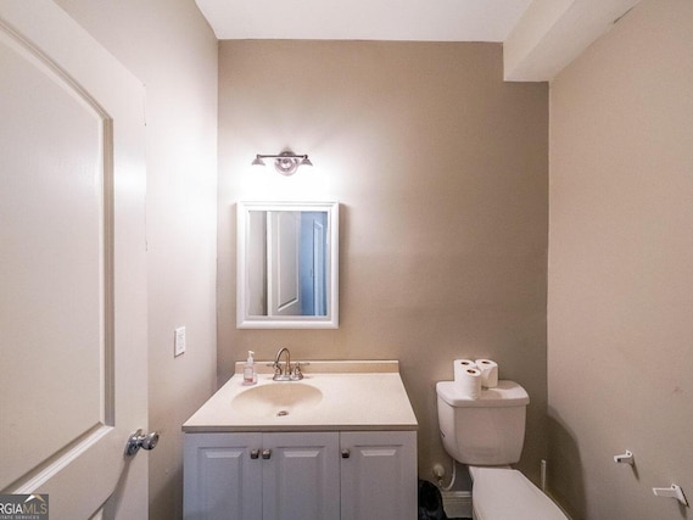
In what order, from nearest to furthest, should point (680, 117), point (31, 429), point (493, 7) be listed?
1. point (31, 429)
2. point (680, 117)
3. point (493, 7)

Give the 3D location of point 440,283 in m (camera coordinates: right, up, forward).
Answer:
(0.50, -0.12, 1.52)

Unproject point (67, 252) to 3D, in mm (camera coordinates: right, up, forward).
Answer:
(-566, 15, 635)

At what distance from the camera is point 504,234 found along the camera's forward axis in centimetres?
150

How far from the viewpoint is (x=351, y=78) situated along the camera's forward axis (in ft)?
4.96

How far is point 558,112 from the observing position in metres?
1.43

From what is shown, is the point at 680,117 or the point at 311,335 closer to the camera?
the point at 680,117

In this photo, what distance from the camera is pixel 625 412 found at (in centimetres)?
108

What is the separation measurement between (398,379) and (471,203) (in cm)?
96

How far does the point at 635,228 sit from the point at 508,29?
1111mm

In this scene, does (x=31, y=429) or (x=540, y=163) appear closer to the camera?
(x=31, y=429)

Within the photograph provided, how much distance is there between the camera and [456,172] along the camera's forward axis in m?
1.51

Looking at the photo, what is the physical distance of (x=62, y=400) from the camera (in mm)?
624

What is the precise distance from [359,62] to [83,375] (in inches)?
64.7

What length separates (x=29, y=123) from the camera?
0.56m

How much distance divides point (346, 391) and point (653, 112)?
1570 mm

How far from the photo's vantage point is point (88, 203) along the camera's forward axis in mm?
679

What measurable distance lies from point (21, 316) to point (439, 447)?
1.68 meters

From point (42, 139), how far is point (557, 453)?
7.22 feet

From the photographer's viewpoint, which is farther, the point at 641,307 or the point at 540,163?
the point at 540,163

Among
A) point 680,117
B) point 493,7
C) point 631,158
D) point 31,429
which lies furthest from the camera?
point 493,7

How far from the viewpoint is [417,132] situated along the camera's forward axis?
4.95 feet

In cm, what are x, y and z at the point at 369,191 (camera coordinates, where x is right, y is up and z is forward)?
(13, 35, 152)
